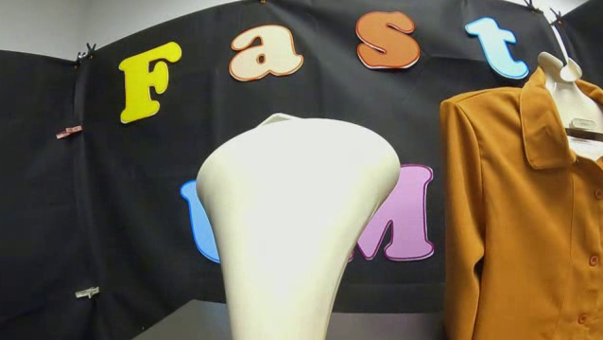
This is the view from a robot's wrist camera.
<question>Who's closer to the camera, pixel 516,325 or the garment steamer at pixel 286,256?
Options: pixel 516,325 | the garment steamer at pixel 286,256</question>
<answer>the garment steamer at pixel 286,256</answer>
